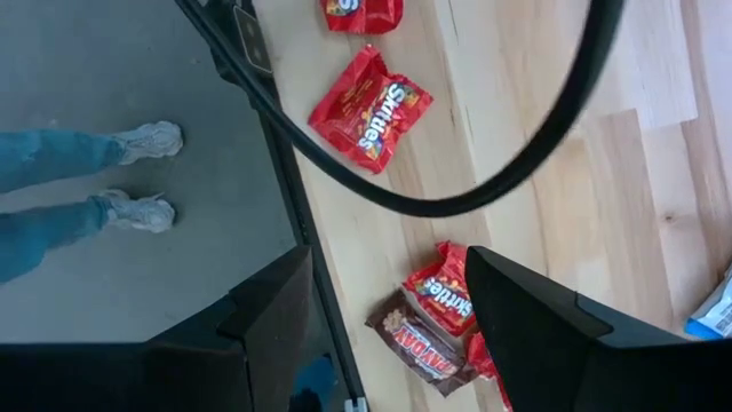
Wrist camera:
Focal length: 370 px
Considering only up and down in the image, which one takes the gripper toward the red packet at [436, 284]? down
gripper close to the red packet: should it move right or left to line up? right
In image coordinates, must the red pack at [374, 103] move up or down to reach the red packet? down
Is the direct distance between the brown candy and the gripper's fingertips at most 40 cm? yes
